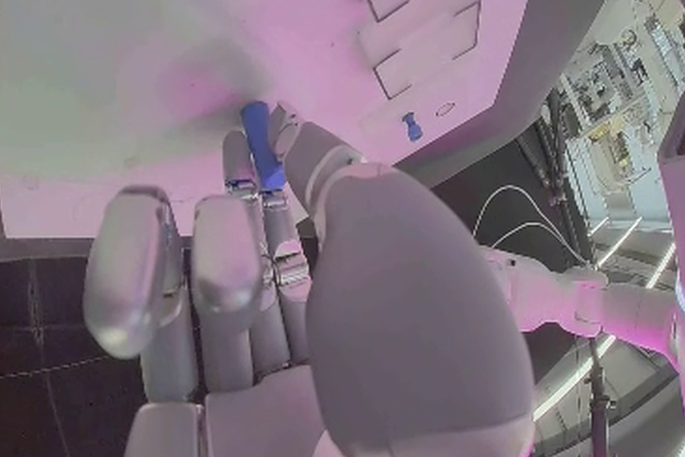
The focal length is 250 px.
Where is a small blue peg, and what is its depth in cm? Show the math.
Location: (261, 145)
Edges: (252, 104), (274, 189)
Apparent size = √((274 - 252)² + (189 - 104)²) = 88 px
Physical size ≈ 4.3 cm
Depth = focal length · physical size / apparent size = 250 · 4.3 / 88 = 12.2 cm
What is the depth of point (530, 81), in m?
0.29
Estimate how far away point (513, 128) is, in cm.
50.1
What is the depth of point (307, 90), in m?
0.15
